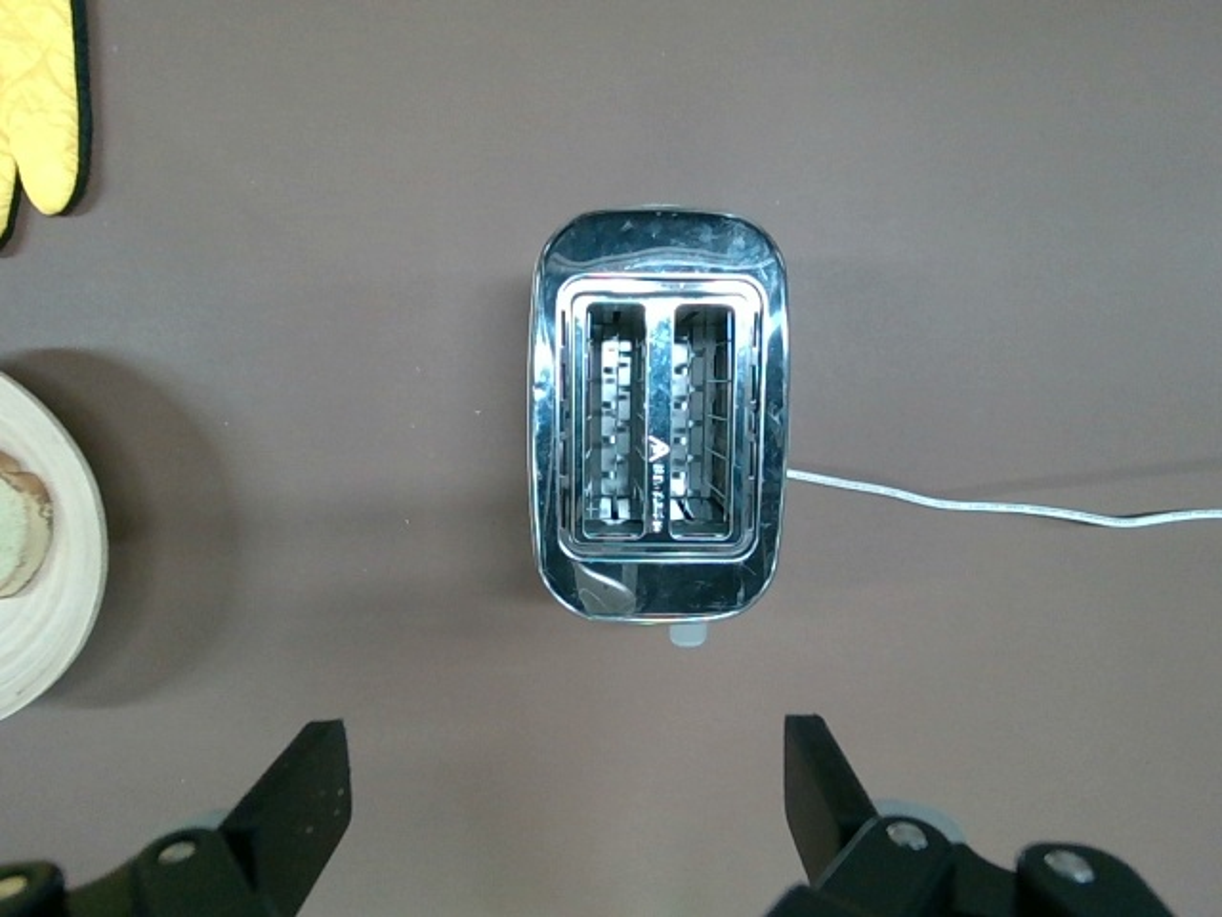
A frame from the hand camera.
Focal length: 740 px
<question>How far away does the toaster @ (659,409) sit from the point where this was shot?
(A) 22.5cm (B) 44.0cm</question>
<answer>(B) 44.0cm</answer>
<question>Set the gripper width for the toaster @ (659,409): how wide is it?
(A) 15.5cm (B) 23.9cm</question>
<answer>(A) 15.5cm</answer>
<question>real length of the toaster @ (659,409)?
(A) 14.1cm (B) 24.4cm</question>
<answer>(B) 24.4cm</answer>
